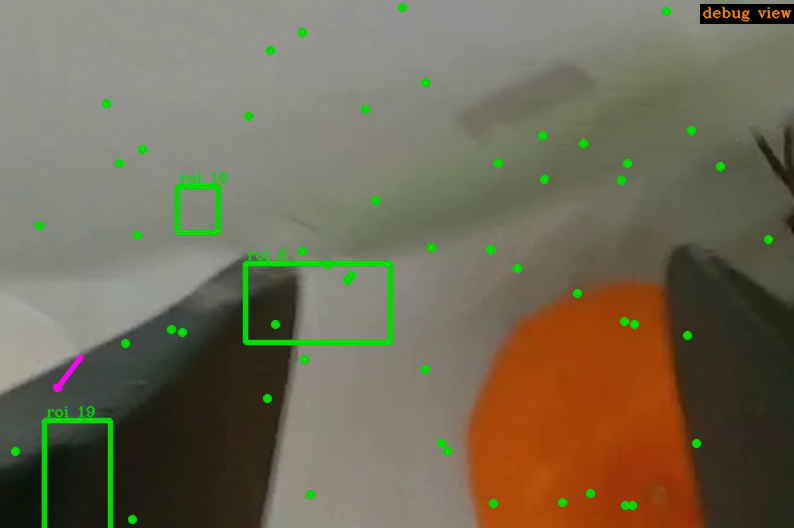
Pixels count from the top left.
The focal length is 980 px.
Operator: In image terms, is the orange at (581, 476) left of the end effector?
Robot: Nope
